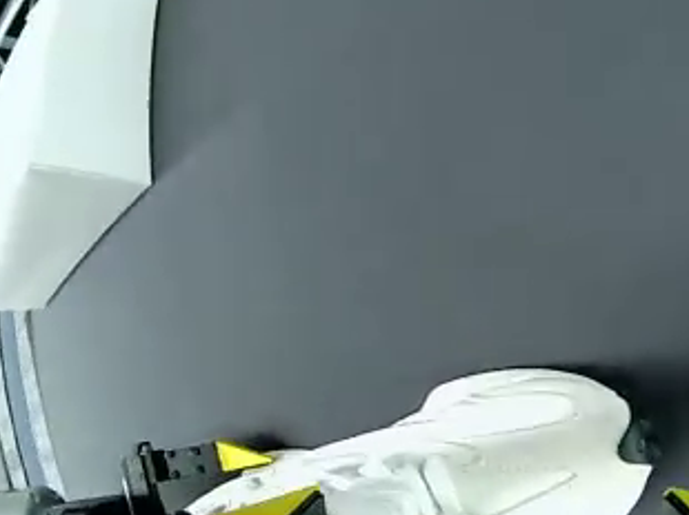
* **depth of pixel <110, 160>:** 391 mm
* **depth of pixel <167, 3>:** 479 mm
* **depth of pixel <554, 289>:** 219 mm
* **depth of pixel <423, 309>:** 260 mm
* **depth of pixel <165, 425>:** 406 mm
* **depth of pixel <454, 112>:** 259 mm
